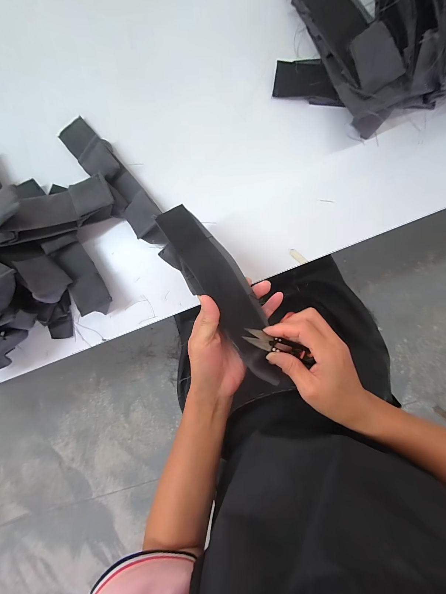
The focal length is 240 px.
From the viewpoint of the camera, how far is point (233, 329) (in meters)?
0.253

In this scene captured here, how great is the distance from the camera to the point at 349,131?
312 mm

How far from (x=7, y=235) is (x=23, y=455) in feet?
6.136

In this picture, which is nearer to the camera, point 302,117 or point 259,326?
point 259,326

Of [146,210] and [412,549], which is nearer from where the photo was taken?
[412,549]

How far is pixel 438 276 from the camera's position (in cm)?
99.2

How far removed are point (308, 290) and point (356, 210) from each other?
0.446 feet

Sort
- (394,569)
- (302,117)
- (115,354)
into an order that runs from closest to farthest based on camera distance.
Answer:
1. (394,569)
2. (302,117)
3. (115,354)

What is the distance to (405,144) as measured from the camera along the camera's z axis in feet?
1.024

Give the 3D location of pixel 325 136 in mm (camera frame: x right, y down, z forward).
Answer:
(136, -213, 321)

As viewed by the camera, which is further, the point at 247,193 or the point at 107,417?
the point at 107,417

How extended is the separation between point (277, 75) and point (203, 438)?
1.474 ft

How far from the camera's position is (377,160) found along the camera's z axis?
0.319m

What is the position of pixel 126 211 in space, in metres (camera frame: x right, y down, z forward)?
(-0.134, -0.118, 0.333)

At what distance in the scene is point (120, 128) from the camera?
34.2cm

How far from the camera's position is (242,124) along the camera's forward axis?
32.8cm

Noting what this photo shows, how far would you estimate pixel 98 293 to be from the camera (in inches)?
13.26

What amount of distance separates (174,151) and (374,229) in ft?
0.972

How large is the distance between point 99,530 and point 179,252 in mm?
2182

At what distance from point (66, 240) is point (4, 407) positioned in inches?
62.35

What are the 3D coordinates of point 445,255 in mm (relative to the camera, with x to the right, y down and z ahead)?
(931, -172, 1009)

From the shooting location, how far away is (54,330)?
1.283ft

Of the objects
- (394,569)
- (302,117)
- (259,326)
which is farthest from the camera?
(302,117)
